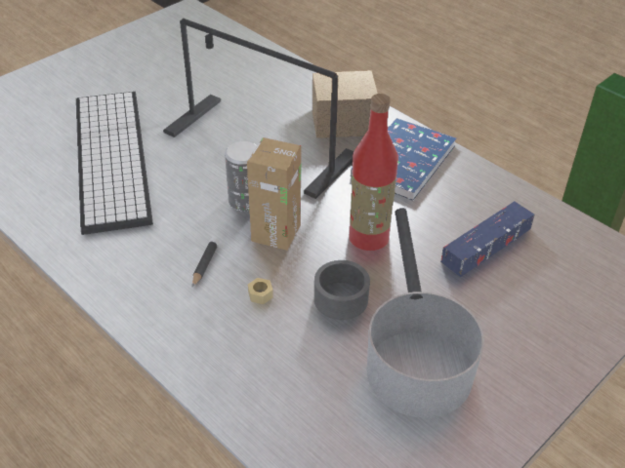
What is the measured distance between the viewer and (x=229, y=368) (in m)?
1.26

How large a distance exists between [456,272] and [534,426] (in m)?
0.32

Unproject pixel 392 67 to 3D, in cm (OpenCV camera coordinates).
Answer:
(35.7, -74.7, 362.6)

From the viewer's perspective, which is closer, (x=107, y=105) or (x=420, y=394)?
(x=420, y=394)

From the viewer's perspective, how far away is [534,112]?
11.117 ft

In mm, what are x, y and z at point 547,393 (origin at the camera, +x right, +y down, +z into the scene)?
(360, 244, 1237)

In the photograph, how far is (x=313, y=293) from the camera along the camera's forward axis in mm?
1357

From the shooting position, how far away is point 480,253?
1411mm

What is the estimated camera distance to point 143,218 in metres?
1.49

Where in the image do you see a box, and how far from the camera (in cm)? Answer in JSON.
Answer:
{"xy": [486, 238], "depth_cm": 142.8}

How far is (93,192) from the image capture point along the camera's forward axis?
60.64 inches

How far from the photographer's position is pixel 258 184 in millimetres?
1368

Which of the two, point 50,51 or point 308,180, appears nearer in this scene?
point 308,180

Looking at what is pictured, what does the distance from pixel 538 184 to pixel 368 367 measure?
201.0 cm

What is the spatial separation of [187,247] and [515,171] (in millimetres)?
1948

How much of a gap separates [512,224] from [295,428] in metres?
0.56

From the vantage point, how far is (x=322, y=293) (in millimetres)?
1314

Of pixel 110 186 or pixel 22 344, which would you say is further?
pixel 22 344
